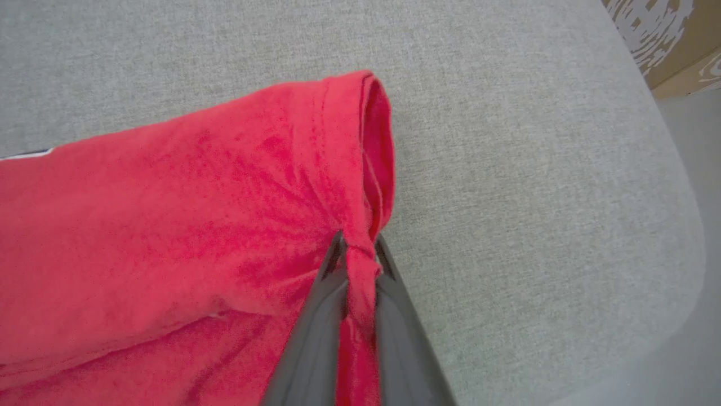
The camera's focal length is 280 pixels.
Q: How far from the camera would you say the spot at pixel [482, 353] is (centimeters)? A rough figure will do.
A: 13 cm, roughly.
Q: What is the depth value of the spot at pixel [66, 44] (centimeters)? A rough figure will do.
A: About 13 cm from the camera.
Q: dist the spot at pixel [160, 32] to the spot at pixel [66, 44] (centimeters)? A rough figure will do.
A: I get 5 cm.
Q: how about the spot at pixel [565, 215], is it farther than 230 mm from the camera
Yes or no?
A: no
